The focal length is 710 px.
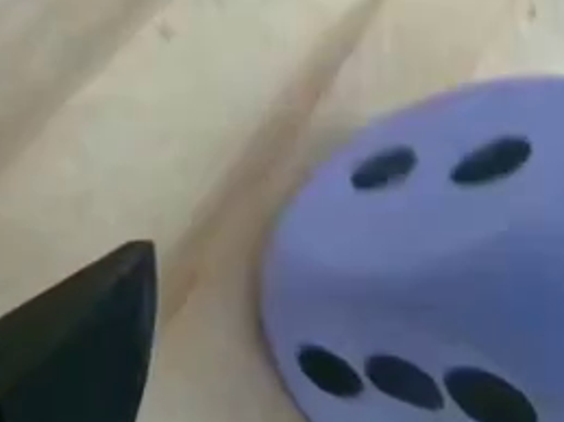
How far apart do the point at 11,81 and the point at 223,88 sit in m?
0.051

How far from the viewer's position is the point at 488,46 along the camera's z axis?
0.255 metres

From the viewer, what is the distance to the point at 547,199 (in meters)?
0.128

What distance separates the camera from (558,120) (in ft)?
0.471

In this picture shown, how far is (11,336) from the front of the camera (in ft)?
0.248

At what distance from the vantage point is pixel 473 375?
133mm

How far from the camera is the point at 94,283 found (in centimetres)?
9.0

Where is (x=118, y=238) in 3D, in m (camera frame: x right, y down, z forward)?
(-0.033, 0.005, 0.143)

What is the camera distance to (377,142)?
0.551 ft

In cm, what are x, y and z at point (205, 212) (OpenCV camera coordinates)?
(-1.7, 0.0, 15.9)

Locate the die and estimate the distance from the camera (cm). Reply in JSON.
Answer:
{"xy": [486, 303], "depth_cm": 12.5}

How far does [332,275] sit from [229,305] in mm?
30

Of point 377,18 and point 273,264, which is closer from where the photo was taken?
point 273,264

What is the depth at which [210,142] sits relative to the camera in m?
0.160

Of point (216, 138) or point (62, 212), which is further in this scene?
point (216, 138)

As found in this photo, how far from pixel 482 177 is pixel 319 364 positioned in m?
0.055

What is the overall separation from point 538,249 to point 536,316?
12 mm

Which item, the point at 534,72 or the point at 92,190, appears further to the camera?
the point at 534,72
